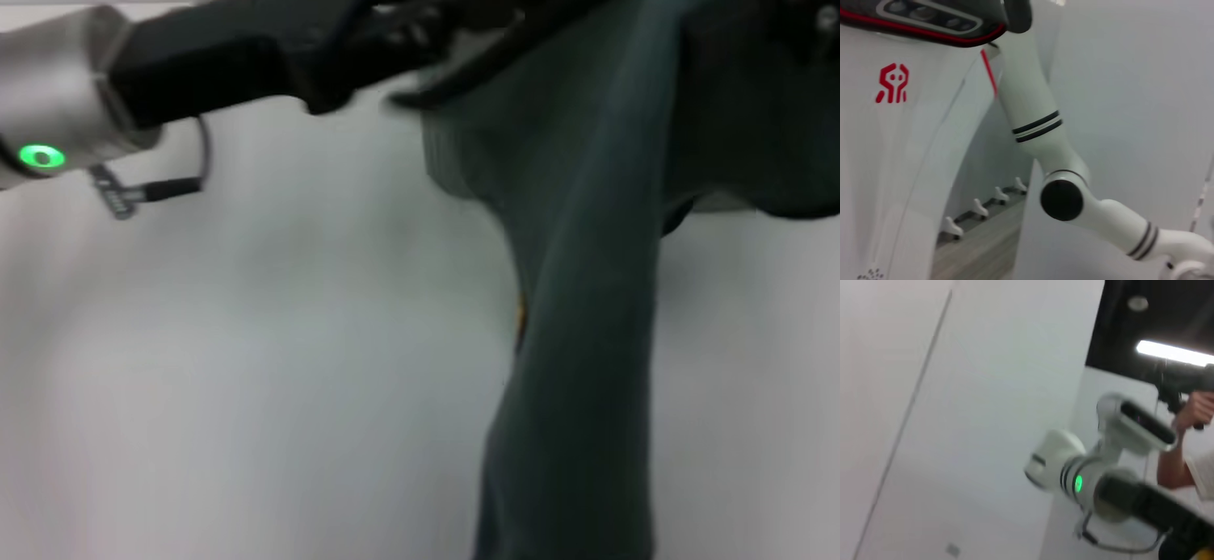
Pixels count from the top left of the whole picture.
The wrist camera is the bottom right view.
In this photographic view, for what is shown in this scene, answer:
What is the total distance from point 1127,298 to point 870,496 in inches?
132.93

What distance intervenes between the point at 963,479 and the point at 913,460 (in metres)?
0.119

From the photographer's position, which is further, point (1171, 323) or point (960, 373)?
point (1171, 323)

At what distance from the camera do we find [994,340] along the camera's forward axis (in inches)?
36.06

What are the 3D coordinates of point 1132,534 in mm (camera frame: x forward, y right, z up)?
(1309, 399, -412)

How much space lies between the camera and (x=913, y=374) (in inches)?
31.94

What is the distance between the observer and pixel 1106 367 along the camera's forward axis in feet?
13.656

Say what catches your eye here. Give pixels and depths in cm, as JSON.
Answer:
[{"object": "bright strip light", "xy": [1173, 351], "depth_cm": 363.8}]

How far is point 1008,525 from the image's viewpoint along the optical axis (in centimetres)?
81.1

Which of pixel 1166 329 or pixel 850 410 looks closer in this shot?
pixel 850 410

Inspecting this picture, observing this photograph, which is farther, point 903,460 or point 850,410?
point 903,460

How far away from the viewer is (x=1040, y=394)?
90.5 cm

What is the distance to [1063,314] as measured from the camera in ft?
3.205

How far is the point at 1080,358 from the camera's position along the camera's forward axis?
95.3 centimetres

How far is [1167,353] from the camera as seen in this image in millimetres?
3654

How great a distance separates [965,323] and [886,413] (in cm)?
32.5

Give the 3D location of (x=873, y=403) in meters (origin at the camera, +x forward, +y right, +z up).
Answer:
(0.667, -0.278, 0.034)

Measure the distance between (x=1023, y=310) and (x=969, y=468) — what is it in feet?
1.455
